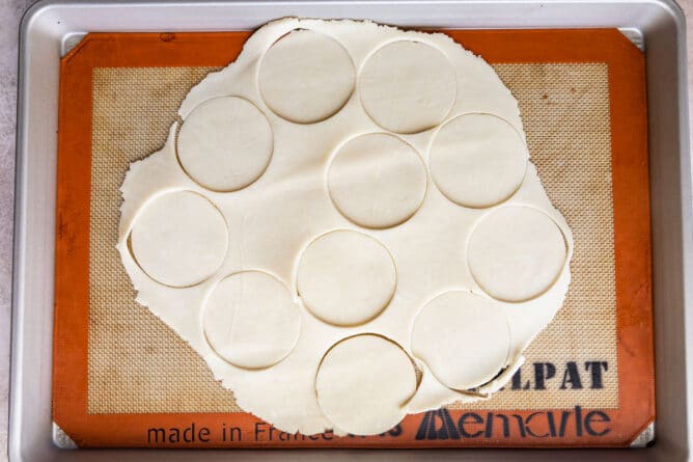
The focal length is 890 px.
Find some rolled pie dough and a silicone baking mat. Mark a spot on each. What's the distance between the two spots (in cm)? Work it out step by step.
Rolled pie dough: at (348, 227), depth ≈ 62.1 cm
Silicone baking mat: at (182, 387), depth ≈ 62.1 cm
Gap across the image ≈ 16.1 cm
Depth gap = 62.1 - 62.1 = 0.0 cm
Total distance = √(gap across the image² + depth gap²) = √(16.1² + 0.0²) = 16.1 cm
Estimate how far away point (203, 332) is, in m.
0.620
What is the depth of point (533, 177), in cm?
62.6
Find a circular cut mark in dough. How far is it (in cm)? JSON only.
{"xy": [516, 253], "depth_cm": 62.2}
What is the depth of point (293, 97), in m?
0.629
